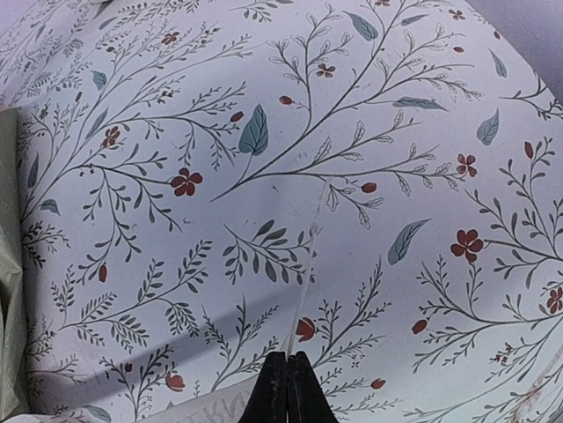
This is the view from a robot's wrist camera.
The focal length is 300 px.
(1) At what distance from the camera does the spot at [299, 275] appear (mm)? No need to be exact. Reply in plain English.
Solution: The spot at [299, 275] sits about 148 millimeters away.
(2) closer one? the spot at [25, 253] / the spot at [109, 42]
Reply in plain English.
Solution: The closer one is the spot at [25, 253].
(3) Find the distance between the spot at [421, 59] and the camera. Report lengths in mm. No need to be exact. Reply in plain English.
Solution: Around 167 millimeters.
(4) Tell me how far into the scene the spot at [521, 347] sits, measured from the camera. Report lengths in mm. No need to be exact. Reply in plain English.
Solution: Estimated at 122 millimeters.
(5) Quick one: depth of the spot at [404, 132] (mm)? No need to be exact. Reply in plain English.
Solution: The camera is 158 millimeters from the spot at [404, 132].
